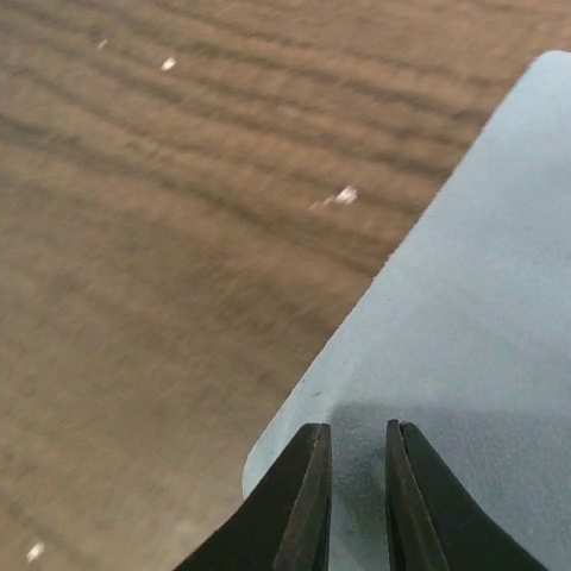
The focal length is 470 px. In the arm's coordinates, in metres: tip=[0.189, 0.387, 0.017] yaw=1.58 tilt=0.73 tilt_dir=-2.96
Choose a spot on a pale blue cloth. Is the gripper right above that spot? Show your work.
Pale blue cloth: at (546, 324)
Spot straight below the gripper: (359, 452)
Gap right in the image ≈ 0.040 m
Gap up in the image ≈ 0.027 m
Image right, in the arm's axes = (cos(yaw), sin(yaw)) = (cos(1.58), sin(1.58)) = (-0.009, 1.000)
Image up, in the arm's axes = (-sin(yaw), cos(yaw)) = (-1.000, -0.009)
Move = gap right * image right + gap up * image up = 0.040 * (-0.009, 1.000) + 0.027 * (-1.000, -0.009) = (-0.027, 0.040) m
Goal = tip + move = (0.189, 0.387) + (-0.027, 0.040) = (0.162, 0.427) m
Length of the move = sqrt((-0.027)^2 + 0.040^2) = 0.048 m
Lined up (within 0.02 m)? 0.048 >= 0.02, so no
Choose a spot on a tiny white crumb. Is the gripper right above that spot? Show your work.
Tiny white crumb: at (38, 547)
Spot straight below the gripper: (359, 452)
Gap right in the image ≈ -0.074 m
Gap up in the image ≈ -0.022 m
Image right, in the arm's axes = (cos(yaw), sin(yaw)) = (cos(1.58), sin(1.58)) = (-0.009, 1.000)
Image up, in the arm's axes = (-sin(yaw), cos(yaw)) = (-1.000, -0.009)
Move = gap right * image right + gap up * image up = -0.074 * (-0.009, 1.000) + (-0.022) * (-1.000, -0.009) = (0.023, -0.074) m
Goal = tip + move = (0.189, 0.387) + (0.023, -0.074) = (0.212, 0.313) m
Length of the move = sqrt(0.023^2 + (-0.074)^2) = 0.077 m
Lined up (within 0.02 m)? 0.077 >= 0.02, so no
